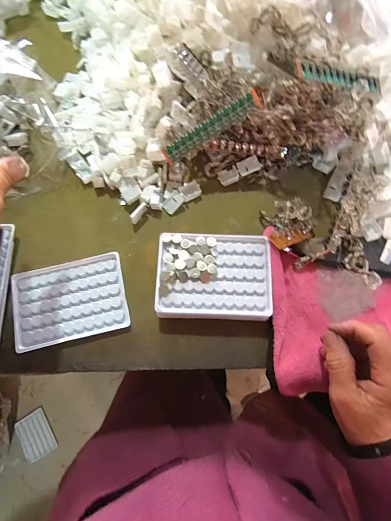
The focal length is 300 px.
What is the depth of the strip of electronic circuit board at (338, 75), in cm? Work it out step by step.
Edge pixels: (296, 68), (380, 88)
Physical span ≈ 9.7 cm
Span in the image = √((380 - 296)² + (88 - 68)²) = 86 px
Distance = focal length × physical span / span in the image = 300 × 9.7 / 86 = 33.8 cm
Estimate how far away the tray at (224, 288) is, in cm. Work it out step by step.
Edge pixels: (155, 278), (271, 278)
Physical span ≈ 13.5 cm
Span in the image = 271 - 155 = 116 px
Distance = focal length × physical span / span in the image = 300 × 13.5 / 116 = 34.9 cm
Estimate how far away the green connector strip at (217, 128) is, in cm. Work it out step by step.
Edge pixels: (166, 158), (259, 96)
Physical span ≈ 13.3 cm
Span in the image = √((259 - 166)² + (158 - 96)²) = 112 px
Distance = focal length × physical span / span in the image = 300 × 13.3 / 112 = 35.6 cm
